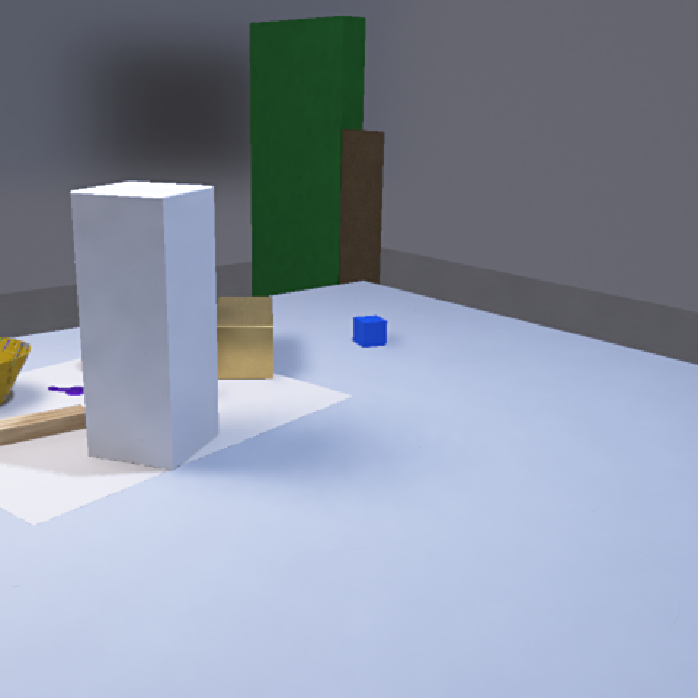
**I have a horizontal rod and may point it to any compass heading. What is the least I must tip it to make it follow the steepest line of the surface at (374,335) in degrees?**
90

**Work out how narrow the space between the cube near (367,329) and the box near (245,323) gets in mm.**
98

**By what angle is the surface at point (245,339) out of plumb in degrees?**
0

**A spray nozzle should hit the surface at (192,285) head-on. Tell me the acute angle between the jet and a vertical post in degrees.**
90

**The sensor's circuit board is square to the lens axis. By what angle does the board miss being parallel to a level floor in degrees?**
74

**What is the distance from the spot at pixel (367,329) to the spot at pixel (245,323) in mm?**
179

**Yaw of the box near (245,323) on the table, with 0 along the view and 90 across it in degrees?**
6

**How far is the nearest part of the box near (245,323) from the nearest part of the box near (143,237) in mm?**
133

